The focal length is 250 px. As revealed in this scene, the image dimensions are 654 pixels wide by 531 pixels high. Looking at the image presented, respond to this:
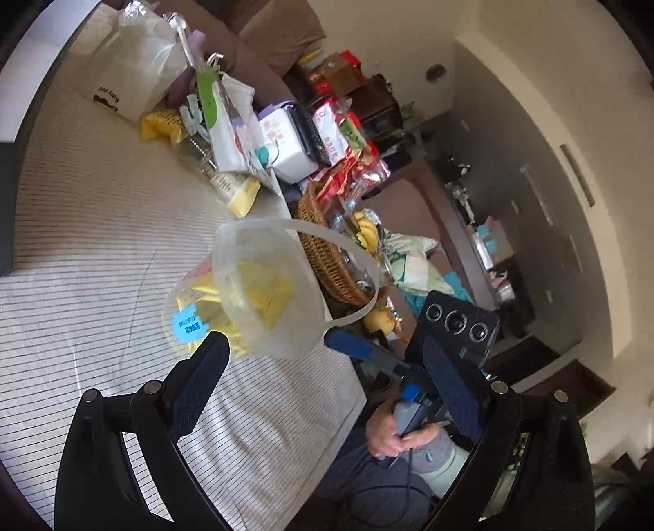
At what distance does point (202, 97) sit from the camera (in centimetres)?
24.8

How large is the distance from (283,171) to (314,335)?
0.459 meters

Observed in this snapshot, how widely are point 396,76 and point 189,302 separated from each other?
3.248 meters

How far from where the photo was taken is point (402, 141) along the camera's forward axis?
310.3cm

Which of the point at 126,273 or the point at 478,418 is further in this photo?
the point at 126,273

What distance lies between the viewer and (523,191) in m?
2.550

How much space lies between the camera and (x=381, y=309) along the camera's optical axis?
2.171 ft

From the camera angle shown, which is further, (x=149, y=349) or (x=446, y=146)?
(x=446, y=146)

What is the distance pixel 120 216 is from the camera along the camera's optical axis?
0.179m

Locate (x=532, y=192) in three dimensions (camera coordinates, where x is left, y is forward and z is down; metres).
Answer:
(-2.678, 2.340, -0.918)

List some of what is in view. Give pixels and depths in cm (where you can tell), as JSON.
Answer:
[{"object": "white plastic bag", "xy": [135, 73]}, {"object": "striped tablecloth", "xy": [82, 253]}, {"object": "white bail handle", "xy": [347, 243]}, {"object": "wicker basket", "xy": [327, 253], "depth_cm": 48.0}, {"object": "white box", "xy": [285, 150], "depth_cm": 51.9}, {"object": "clear plastic bucket", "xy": [254, 302]}]

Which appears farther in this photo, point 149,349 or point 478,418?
point 149,349

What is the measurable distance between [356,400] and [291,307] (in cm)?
31.9

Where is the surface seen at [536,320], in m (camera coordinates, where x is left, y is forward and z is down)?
(-3.826, 3.282, 1.023)

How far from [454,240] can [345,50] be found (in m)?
2.039

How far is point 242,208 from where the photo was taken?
314 millimetres

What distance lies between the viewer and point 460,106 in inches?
117.48

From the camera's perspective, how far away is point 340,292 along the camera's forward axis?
52.1cm
